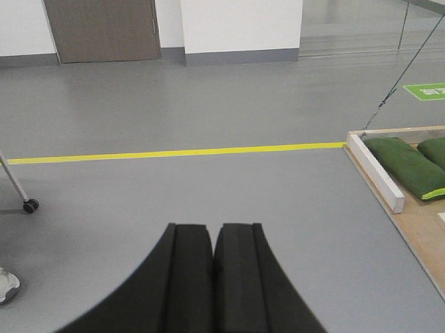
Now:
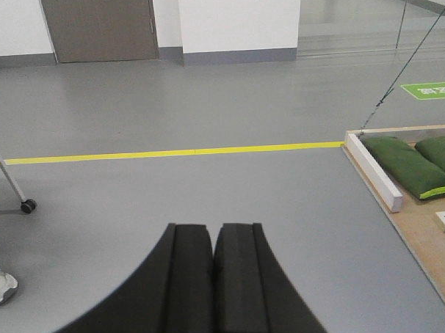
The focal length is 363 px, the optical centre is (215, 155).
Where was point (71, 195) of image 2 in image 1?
[73, 195]
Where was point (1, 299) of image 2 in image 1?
[4, 299]
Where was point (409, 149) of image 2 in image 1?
[411, 150]
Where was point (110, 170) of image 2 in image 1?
[112, 170]
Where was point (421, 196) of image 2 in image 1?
[423, 197]
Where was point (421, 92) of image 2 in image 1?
[423, 92]
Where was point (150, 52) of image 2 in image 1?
[152, 52]
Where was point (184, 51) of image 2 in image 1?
[186, 52]
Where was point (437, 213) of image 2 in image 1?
[439, 214]
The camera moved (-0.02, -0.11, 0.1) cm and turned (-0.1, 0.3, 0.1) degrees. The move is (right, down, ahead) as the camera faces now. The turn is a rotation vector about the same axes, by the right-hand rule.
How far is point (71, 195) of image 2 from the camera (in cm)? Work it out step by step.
In image 1: (73, 195)
Lens distortion: small
Without the rotation = (73, 195) rotated by (0.1, -0.3, -0.1) degrees = (71, 195)
Parallax in x = 71 − 71 = 0 px, too small to triangulate
Depth by eye ≈ 165.2 cm
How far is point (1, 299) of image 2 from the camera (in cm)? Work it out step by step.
In image 1: (4, 299)
Lens distortion: small
Without the rotation = (4, 299) rotated by (0.1, -0.3, -0.1) degrees = (2, 299)
Parallax in x = 2 − 1 = 1 px, too small to triangulate
Depth by eye ≈ 114.5 cm
